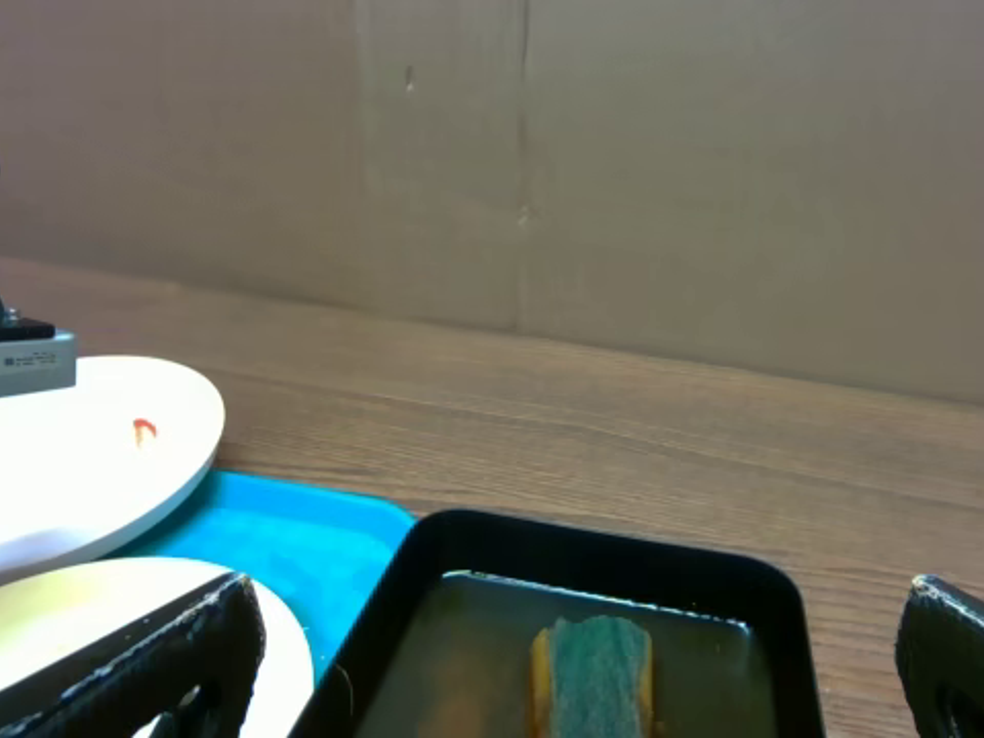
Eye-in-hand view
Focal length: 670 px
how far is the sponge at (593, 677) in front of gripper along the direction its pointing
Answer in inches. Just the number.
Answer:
4.6
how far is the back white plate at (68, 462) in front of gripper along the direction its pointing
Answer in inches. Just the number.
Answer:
10.4
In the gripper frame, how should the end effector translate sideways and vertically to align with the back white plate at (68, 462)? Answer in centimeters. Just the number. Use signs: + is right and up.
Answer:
-30.9, -14.7
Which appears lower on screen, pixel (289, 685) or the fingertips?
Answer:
pixel (289, 685)
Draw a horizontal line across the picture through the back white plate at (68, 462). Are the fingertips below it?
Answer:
yes
